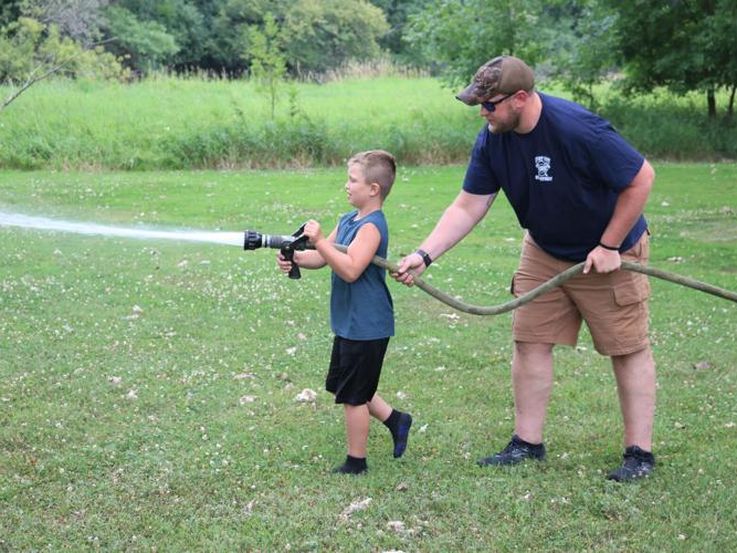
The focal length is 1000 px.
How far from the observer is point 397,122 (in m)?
26.4

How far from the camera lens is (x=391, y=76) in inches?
1640

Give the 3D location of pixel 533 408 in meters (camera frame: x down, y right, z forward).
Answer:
(0.75, 0.93, 5.65)

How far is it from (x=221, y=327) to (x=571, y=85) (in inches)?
803

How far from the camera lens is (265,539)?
4641 millimetres

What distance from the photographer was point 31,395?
679cm

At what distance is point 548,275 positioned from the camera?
5471 mm

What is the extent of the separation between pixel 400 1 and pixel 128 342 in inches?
2126

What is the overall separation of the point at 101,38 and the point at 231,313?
3808cm

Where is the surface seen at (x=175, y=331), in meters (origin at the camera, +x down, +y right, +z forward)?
(0.48, -1.69, 8.67)

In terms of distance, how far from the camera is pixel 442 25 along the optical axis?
87.9 feet

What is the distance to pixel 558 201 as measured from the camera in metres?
5.13

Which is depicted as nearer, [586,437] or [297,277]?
[297,277]

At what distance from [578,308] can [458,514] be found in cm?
134

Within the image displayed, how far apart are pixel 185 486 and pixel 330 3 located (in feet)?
157

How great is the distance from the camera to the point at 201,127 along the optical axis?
79.4 ft

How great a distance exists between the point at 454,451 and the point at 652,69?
21870 millimetres

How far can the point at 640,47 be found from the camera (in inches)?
1004

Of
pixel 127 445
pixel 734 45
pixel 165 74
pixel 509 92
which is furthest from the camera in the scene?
pixel 165 74

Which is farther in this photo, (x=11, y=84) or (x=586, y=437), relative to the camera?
(x=11, y=84)

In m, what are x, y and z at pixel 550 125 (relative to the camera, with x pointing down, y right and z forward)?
(-0.76, 0.92, 5.04)

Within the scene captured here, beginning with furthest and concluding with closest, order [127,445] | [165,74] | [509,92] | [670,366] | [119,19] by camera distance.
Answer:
[119,19]
[165,74]
[670,366]
[127,445]
[509,92]

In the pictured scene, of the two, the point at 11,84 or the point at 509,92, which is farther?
the point at 11,84
